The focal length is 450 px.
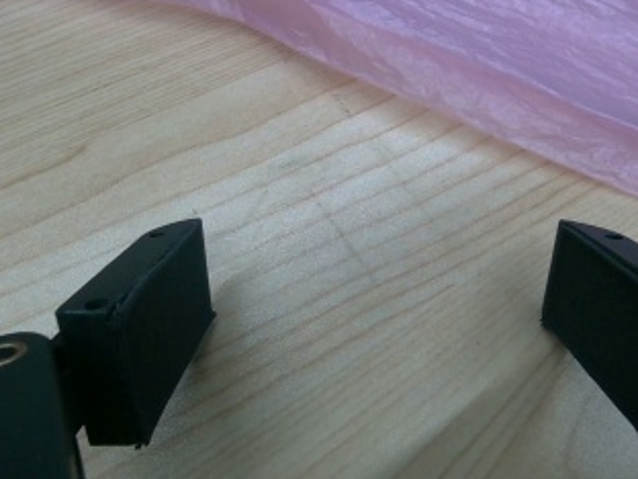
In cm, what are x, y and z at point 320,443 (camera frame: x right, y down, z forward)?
(0.0, 4.1, 9.0)

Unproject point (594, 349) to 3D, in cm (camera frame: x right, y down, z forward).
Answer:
(4.8, 1.9, 7.5)

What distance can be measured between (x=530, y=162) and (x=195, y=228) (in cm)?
8.9

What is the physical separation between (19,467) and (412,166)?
10.1 centimetres

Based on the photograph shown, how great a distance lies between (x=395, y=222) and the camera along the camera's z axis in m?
0.112

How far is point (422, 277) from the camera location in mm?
105

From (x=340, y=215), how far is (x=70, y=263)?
0.067 meters

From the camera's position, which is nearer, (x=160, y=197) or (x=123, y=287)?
(x=123, y=287)

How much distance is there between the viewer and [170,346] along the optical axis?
0.247ft

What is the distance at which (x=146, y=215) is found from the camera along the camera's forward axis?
116mm

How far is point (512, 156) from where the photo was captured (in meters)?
0.119

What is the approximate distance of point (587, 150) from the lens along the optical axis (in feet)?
0.389

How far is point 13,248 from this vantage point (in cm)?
11.3

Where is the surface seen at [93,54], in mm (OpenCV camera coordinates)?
(-71, -59, 144)

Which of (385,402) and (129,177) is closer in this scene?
(385,402)

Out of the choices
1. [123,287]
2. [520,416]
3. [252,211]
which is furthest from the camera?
[252,211]

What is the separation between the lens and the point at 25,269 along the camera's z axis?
111 mm

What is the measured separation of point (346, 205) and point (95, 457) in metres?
0.078

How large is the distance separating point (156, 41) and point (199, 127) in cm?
4.0

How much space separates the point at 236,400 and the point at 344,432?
0.078 feet

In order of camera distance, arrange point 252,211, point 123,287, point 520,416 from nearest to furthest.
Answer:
point 123,287, point 520,416, point 252,211

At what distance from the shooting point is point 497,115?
0.411 ft
